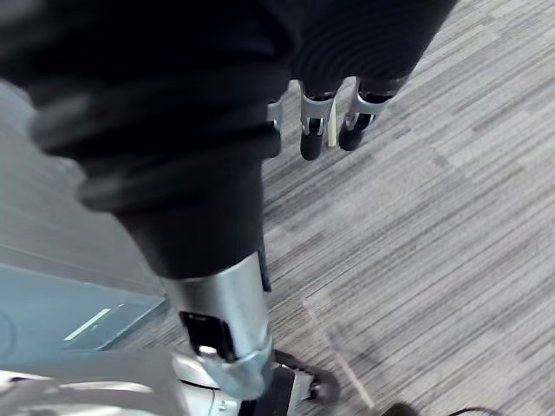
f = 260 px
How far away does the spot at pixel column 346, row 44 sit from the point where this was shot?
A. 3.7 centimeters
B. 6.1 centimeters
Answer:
B
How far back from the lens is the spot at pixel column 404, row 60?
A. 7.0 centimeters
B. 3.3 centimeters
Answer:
A
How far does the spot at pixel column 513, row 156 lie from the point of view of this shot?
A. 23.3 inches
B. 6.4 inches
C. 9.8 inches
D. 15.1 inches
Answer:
A
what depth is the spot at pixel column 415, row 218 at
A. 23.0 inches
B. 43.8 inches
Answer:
A
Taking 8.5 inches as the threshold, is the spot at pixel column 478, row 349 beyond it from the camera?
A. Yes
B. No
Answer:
A
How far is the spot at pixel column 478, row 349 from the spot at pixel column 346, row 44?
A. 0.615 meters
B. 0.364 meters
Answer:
A
